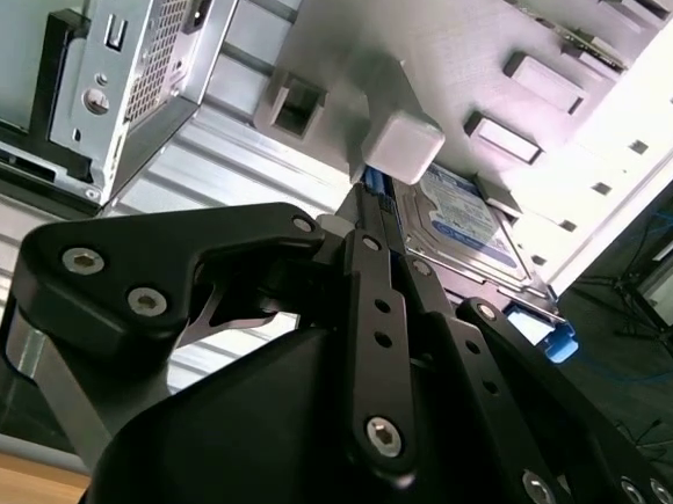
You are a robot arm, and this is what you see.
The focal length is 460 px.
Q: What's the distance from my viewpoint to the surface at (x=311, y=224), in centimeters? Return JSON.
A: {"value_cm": 12.3}
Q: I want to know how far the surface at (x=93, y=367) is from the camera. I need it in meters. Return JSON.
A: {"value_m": 0.072}
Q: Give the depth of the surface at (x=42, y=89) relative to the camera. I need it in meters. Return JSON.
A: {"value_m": 0.163}
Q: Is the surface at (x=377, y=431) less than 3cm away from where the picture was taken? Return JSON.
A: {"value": false}
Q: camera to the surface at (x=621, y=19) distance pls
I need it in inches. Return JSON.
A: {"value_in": 11.5}
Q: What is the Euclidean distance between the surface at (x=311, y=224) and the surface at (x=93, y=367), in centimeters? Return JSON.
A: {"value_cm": 6.5}
